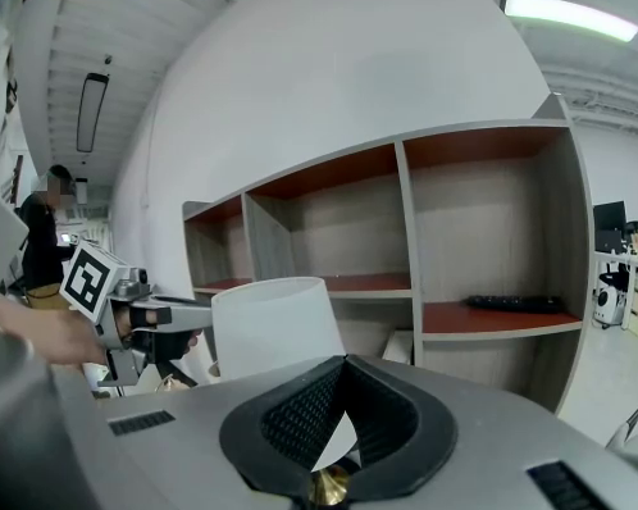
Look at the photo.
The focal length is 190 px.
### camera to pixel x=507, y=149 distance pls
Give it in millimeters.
About 208 millimeters.

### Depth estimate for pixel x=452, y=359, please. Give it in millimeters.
About 336 millimeters.

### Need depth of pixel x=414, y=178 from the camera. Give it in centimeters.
About 34.6 centimeters.

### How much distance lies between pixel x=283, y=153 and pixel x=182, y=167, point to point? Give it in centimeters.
About 61.1 centimeters.

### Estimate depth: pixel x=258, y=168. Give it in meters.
About 0.521 meters.

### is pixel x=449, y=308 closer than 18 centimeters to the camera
No.

